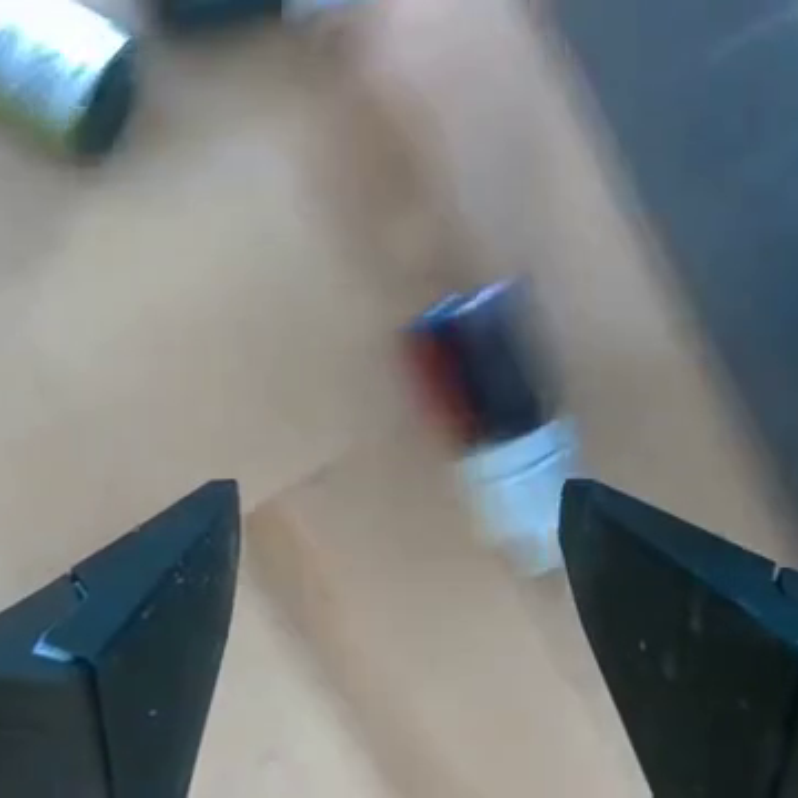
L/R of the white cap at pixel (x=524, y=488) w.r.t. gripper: Right
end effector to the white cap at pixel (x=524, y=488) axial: 1.4 centimeters
